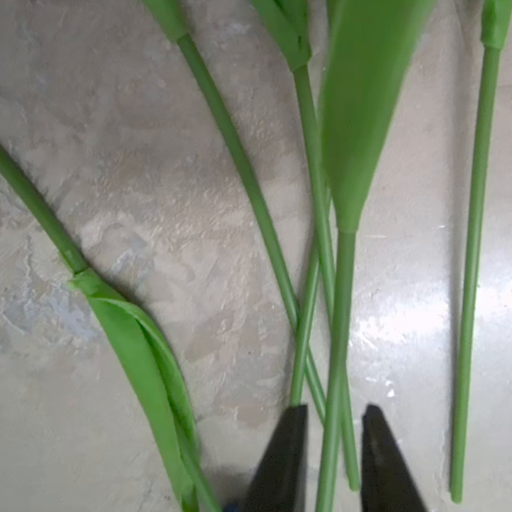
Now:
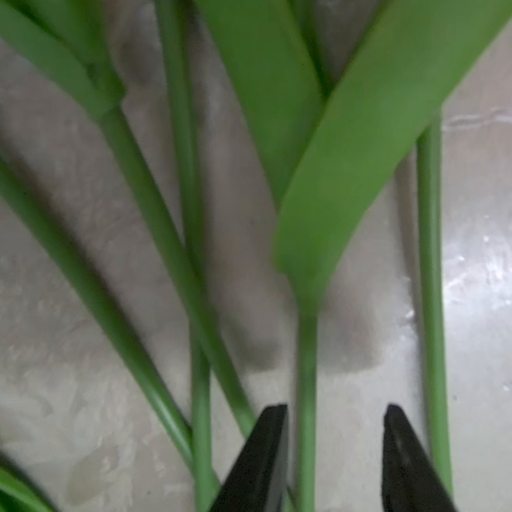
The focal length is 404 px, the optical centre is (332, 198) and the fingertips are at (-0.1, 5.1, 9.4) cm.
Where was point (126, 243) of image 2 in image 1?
[273, 152]
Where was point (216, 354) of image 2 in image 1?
[324, 240]
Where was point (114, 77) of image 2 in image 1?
[308, 45]
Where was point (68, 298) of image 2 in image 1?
[226, 190]
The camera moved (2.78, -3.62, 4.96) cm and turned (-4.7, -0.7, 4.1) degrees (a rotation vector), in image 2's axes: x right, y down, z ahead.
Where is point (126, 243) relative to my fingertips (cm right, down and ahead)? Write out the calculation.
Match in image 1: (273, 152)
Lens distortion: small
Without the rotation = (273, 152) rotated by (4.7, 0.7, -4.1) degrees = (273, 122)
Disparity in x = 273 - 126 = 147 px
Pixels from centre = 273 - 332 = -59 px
Depth = (focal length * move right - pixels from centre * move ahead) / disparity = (404 * 2.78 - (-59) * 4.96) / 147 = (1123.12 - (-292.64)) / 147 = 1415.76 / 147 = 9.6 cm
Right of the camera = (x - centre x) * depth / focal length = (126 - 332) * 9.6 / 404 = -4.9 cm
Down from the camera = (y - centre y) * depth / focal length = (243 - 198) * 9.6 / 404 = 1.1 cm
From the fingertips = (right, down, depth) - fingertips = (-4.9, 1.1, 9.6) - (-0.1, 5.1, 9.4) = (-4.8, -4.0, 0.2) cm
Would the fingertips close on that exact spot? no
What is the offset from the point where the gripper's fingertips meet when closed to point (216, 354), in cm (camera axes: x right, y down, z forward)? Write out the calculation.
Match in image 1: (324, 240)
Lens distortion: small
Without the rotation = (324, 240) rotated by (4.7, 0.7, -4.1) degrees = (331, 207)
Disparity in y = 207 - 354 = -147 px
Pixels from centre = 207 - 198 = 9 px
Depth = (focal length * move down - pixels from centre * move ahead) / disparity = (404 * (-3.62) - 9 * 4.96) / (-147) = (-1462.48 - 44.64) / (-147) = -1507.12 / (-147) = 10.3 cm
Right of the camera ~ -2.9 cm
Down from the camera ~ 3.7 cm
From the fingertips = (right, down, depth) - fingertips = (-2.9, 3.7, 10.3) - (-0.1, 5.1, 9.4) = (-2.8, -1.4, 0.9) cm
Would the fingertips close on that exact spot? maybe
